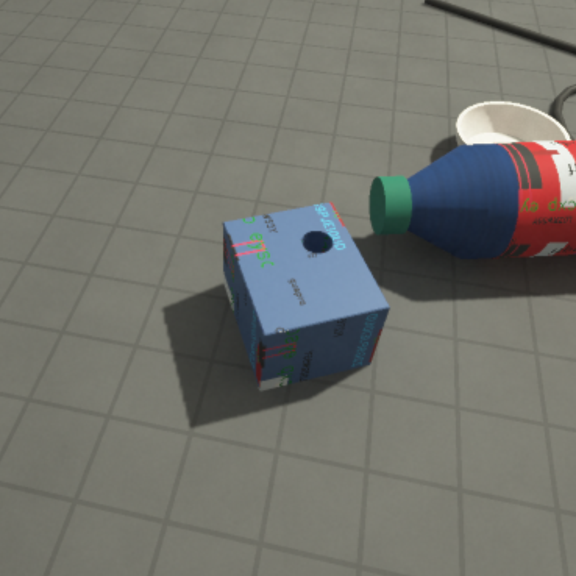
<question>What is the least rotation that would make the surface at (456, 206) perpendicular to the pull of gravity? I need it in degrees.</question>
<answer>About 57°.</answer>
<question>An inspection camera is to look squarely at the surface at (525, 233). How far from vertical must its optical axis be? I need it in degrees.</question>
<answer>About 80°.</answer>
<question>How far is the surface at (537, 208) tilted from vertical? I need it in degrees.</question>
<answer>About 36°.</answer>
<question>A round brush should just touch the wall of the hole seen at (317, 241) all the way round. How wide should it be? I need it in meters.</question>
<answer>About 0.014 meters.</answer>
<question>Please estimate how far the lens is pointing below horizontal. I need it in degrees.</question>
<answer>About 51°.</answer>
